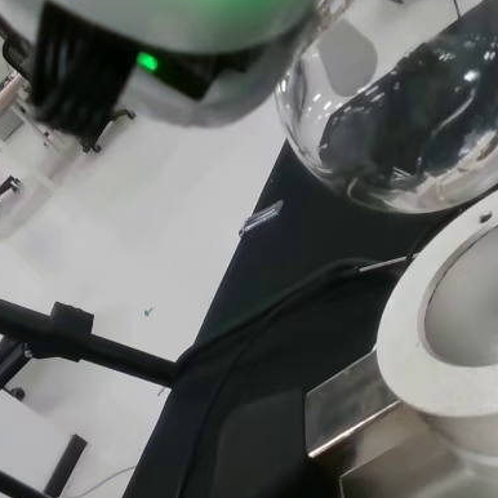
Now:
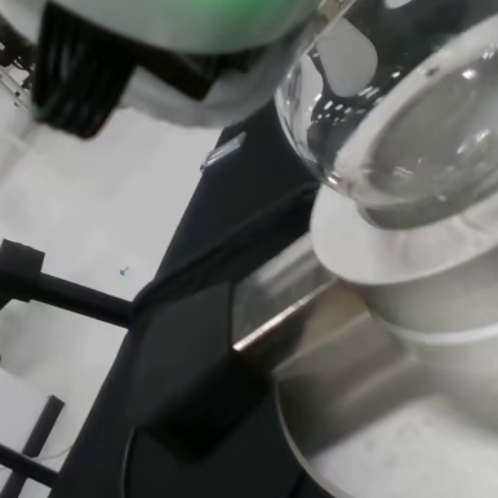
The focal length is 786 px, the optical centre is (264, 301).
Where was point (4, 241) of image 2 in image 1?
[56, 304]
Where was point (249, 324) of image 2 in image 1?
[322, 433]
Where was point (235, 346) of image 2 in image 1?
[310, 454]
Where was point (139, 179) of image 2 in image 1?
[165, 221]
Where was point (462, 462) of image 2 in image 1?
out of view
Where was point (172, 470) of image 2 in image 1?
out of view
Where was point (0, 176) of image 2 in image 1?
[28, 213]
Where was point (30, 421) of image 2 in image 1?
[54, 459]
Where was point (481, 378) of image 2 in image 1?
out of view
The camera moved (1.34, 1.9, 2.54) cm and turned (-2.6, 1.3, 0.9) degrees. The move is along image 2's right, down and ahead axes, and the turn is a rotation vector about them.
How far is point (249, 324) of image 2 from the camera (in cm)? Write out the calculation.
In image 1: (322, 433)
Lens distortion: small
With the camera's turn undone = (322, 433) rotated by (2.6, -1.3, -0.9) degrees = (306, 396)
Disparity in y = 396 - 324 = 72 px
Pixels from centre = 396 - 301 = 95 px
Depth = (focal length * move down - pixels from centre * move ahead) / disparity = (786 * 1.9 - 95 * 2.54) / 72 = (1493.4 - 241.3) / 72 = 1252.1 / 72 = 17.4 cm
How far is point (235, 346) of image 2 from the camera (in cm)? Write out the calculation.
In image 1: (310, 454)
Lens distortion: small
With the camera's turn undone = (310, 454) rotated by (2.6, -1.3, -0.9) degrees = (294, 417)
Disparity in y = 417 - 346 = 71 px
Pixels from centre = 417 - 301 = 116 px
Depth = (focal length * move down - pixels from centre * move ahead) / disparity = (786 * 1.9 - 116 * 2.54) / 71 = (1493.4 - 294.64) / 71 = 1198.76 / 71 = 16.9 cm
